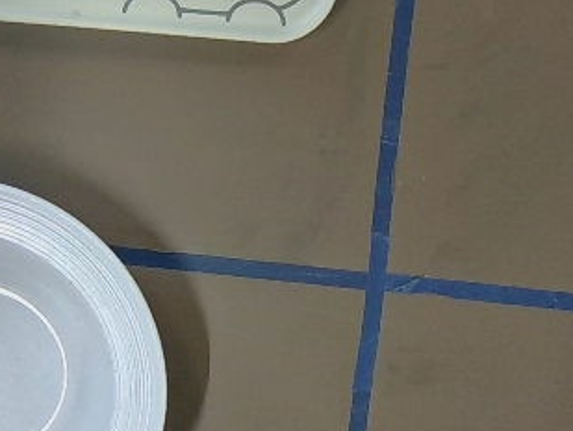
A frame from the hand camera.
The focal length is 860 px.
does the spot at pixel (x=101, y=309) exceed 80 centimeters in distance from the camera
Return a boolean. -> false
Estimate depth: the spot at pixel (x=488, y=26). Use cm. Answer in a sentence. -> I'd say 46.4 centimeters.
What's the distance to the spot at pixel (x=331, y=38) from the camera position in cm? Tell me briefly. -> Somewhere near 46.9 centimeters.
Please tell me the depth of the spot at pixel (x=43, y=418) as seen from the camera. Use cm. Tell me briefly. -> About 49.1 centimeters.
